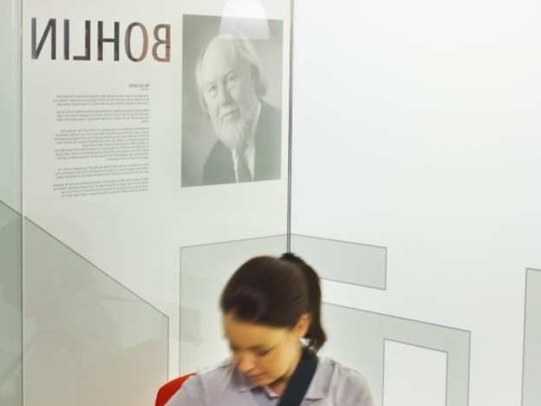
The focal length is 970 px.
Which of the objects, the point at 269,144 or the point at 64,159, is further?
the point at 269,144

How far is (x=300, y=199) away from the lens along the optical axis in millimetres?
4470

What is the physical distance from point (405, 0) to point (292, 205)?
42.0 inches

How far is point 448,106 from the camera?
392 cm

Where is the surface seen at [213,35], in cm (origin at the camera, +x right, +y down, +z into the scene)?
(-24, -71, 410)

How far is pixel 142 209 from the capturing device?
12.8ft

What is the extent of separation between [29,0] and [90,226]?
0.87 m

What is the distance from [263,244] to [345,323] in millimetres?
510

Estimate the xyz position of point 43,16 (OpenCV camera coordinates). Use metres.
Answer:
(-0.82, -0.67, 3.49)

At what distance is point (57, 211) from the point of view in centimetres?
359

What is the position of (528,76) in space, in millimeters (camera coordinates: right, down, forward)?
(976, -479, 3675)

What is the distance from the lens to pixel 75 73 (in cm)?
361

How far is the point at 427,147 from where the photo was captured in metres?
4.00

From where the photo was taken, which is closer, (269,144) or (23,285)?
(23,285)

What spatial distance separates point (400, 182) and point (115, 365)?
4.60 ft

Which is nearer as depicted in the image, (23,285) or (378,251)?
(23,285)

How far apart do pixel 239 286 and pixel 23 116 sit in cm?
181

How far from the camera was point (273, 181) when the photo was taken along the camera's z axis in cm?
441

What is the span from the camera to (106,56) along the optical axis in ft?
12.2

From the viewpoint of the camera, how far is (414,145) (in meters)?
4.05

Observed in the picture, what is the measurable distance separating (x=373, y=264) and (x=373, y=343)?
0.35m
